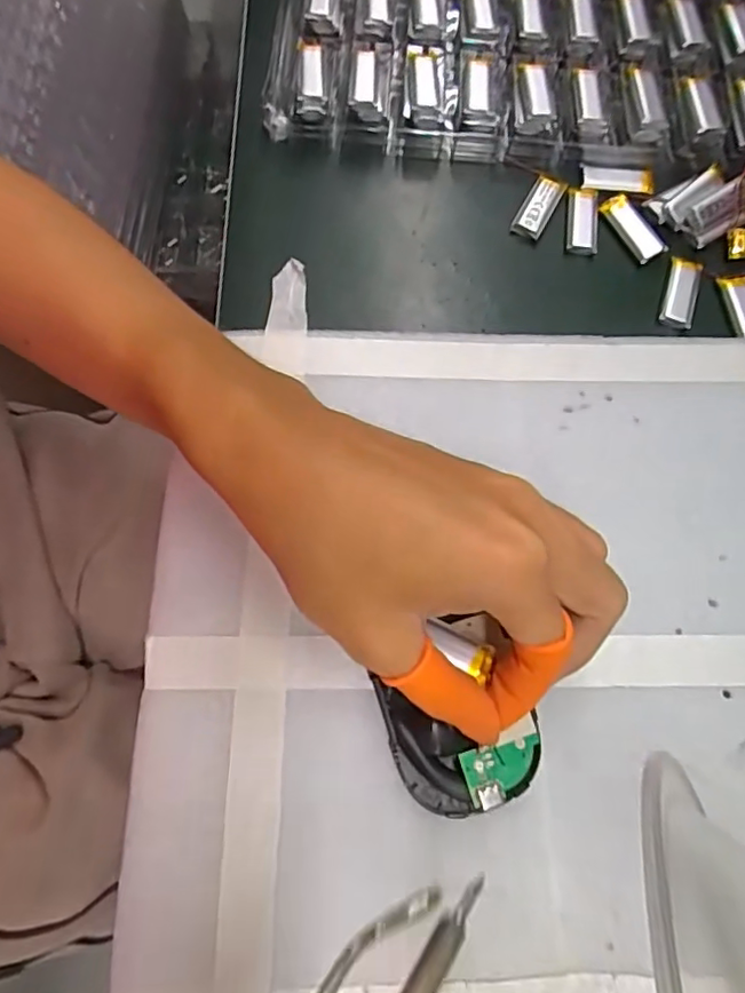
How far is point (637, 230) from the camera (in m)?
0.341
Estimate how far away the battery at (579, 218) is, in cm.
34.6
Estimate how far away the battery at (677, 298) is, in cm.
32.8
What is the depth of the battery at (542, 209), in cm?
34.7
